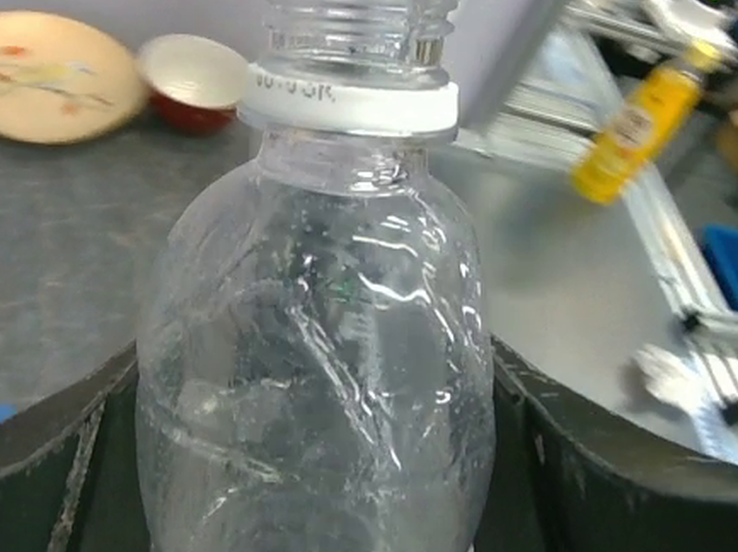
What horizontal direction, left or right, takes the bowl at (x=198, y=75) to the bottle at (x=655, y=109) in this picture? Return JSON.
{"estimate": "right"}
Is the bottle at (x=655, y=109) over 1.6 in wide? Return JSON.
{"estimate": true}
